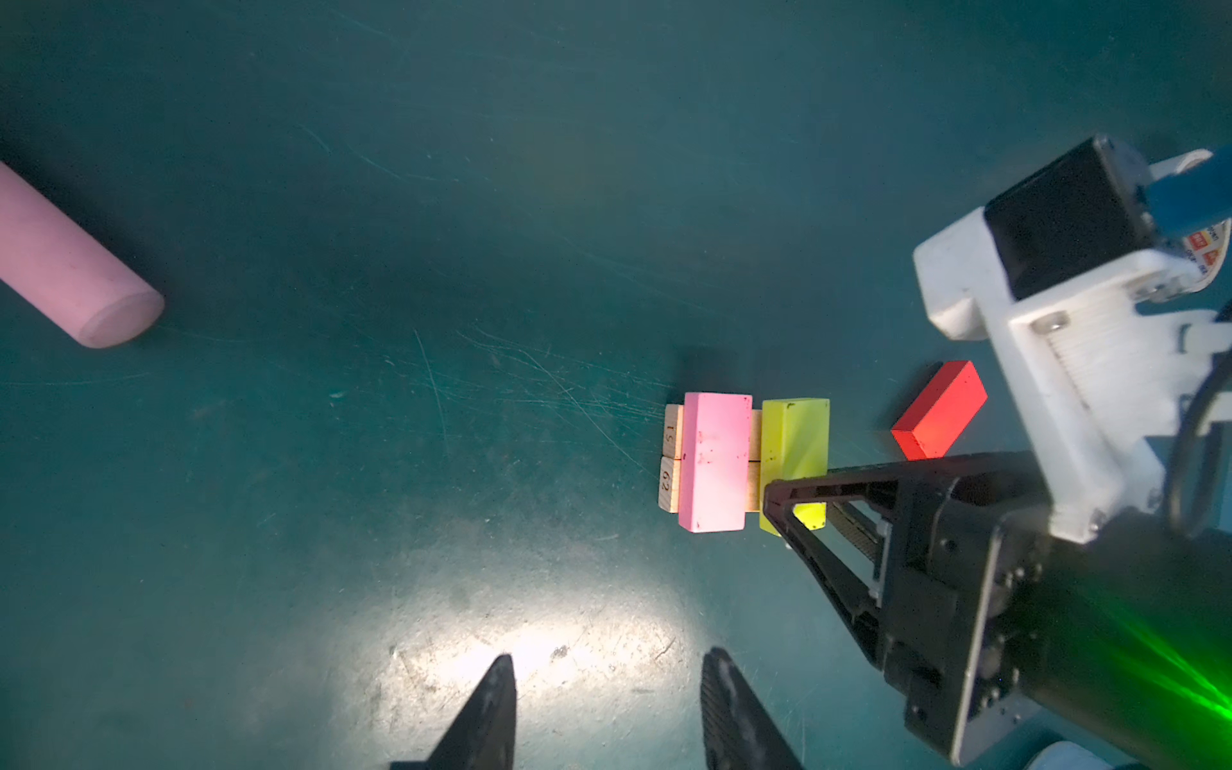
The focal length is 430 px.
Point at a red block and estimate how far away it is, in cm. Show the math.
Pixel: (930, 426)
Edge pixels: (919, 394), (963, 429)
Size in pixels = sqrt((963 - 919)^2 + (429 - 394)^2) = 56 px
Physical size: about 3.4 cm
Depth = focal length * physical size / size in pixels = 430 * 3.4 / 56 = 26.1 cm
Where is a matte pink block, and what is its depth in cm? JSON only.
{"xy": [100, 295], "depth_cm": 13.3}
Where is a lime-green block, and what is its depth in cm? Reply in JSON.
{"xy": [793, 421], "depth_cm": 19.5}
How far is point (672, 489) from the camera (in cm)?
21.0
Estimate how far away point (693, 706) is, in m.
0.239
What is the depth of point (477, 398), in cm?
19.2
